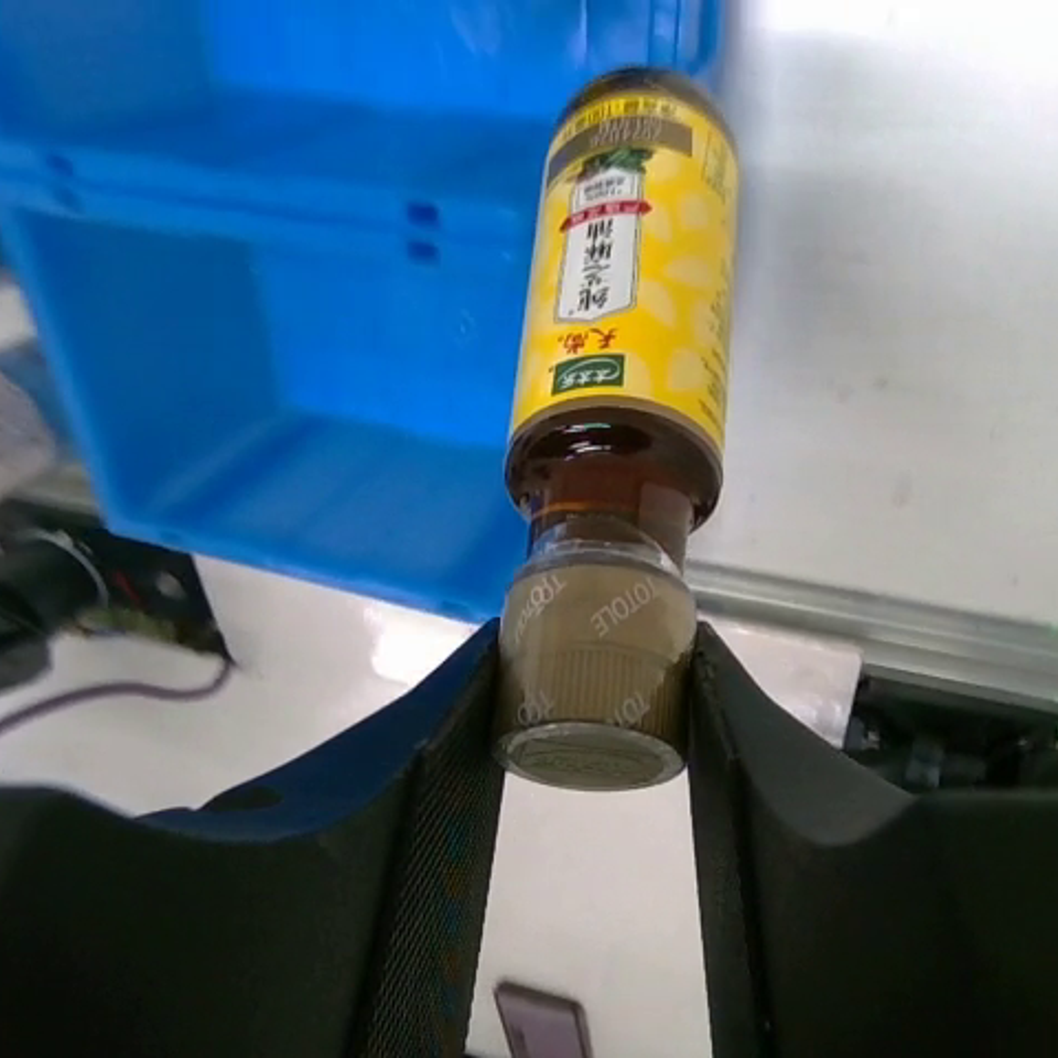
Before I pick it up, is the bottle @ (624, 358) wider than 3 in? no
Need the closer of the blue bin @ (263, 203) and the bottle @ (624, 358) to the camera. the bottle
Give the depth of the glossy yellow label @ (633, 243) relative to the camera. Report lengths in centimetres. 15.9 cm
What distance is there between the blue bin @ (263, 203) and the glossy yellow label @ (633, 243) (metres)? 0.170 m
